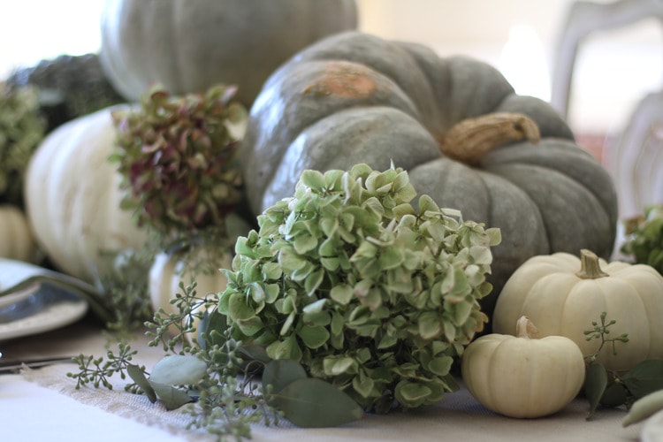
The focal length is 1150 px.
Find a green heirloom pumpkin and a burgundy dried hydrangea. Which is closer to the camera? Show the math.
Green heirloom pumpkin: at (413, 135), depth ≈ 87.3 cm
Burgundy dried hydrangea: at (180, 159), depth ≈ 96.1 cm
Comparison: 87.3 < 96.1
Closer: green heirloom pumpkin
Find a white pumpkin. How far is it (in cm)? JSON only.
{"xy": [80, 196], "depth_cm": 112.4}
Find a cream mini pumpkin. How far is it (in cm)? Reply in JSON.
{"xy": [523, 372], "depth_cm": 71.6}
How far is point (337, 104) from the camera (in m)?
0.901
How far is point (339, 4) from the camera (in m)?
1.178
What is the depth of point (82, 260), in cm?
113.8
